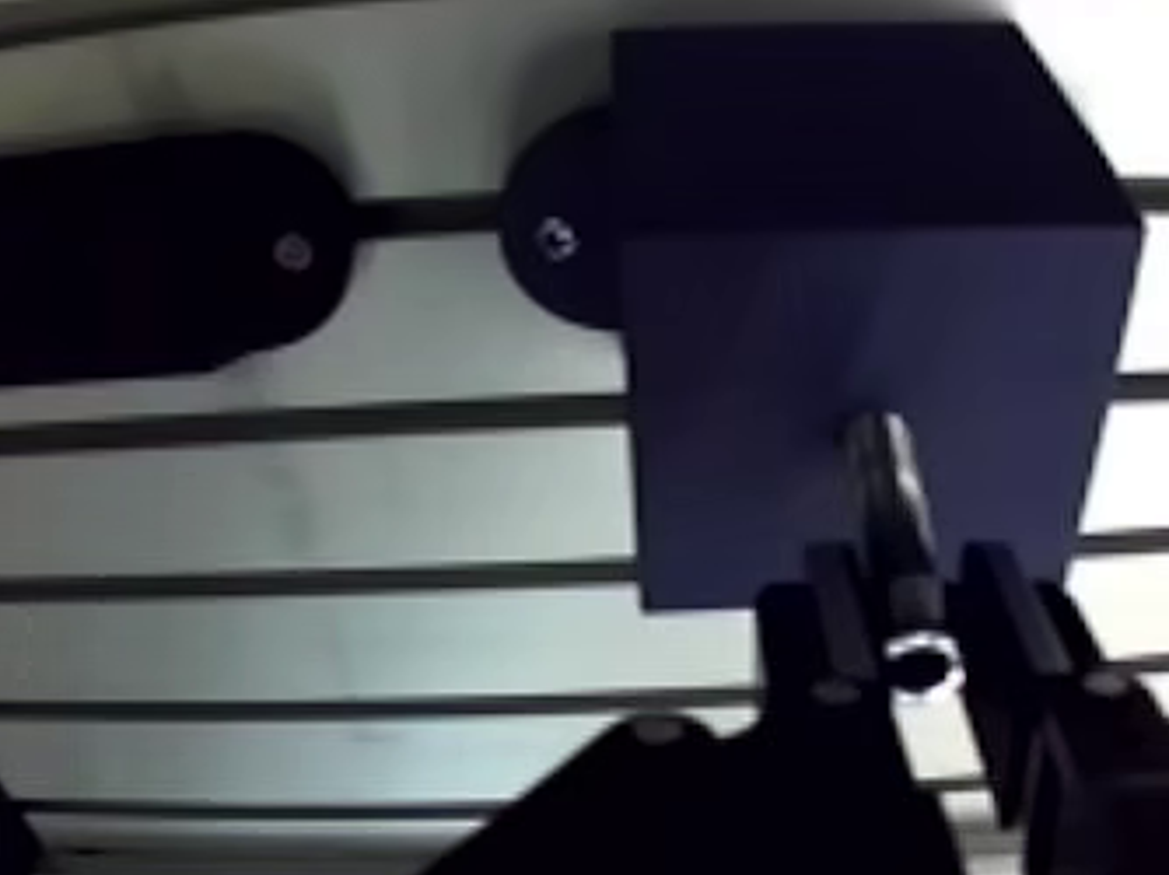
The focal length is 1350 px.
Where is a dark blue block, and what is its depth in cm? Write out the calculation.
Position in the image: (859, 285)
Endpoints: (607, 322), (1131, 297)
Span in the image = √((1131 − 607)² + (322 − 297)²) = 525 px
Real span ≈ 7.6 cm
Depth = focal length × real span ÷ span in the image = 1350 × 7.6 ÷ 525 = 19.5 cm
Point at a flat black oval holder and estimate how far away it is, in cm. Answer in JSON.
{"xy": [106, 253], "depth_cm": 23.7}
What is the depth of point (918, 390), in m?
0.20
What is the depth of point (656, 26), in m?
0.23
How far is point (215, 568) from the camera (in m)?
0.31
